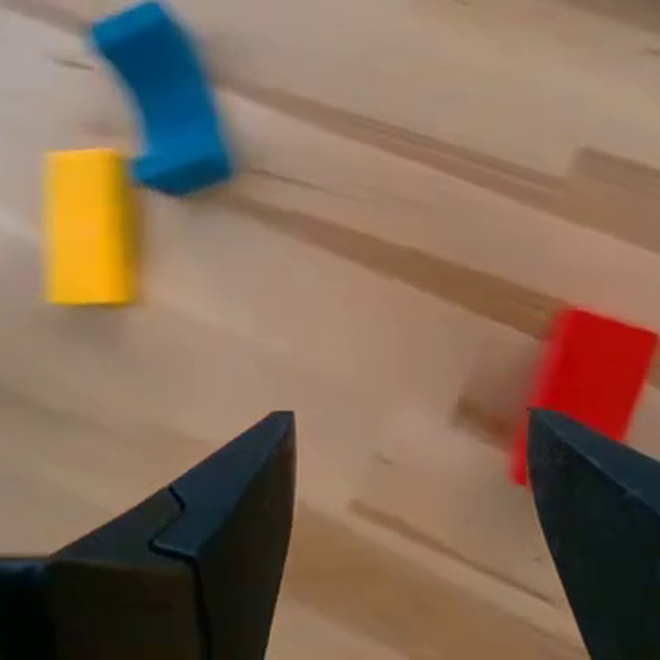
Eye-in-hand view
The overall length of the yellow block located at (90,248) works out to 0.061 m.
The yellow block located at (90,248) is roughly 0.034 m across.
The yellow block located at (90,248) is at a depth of 0.236 m.
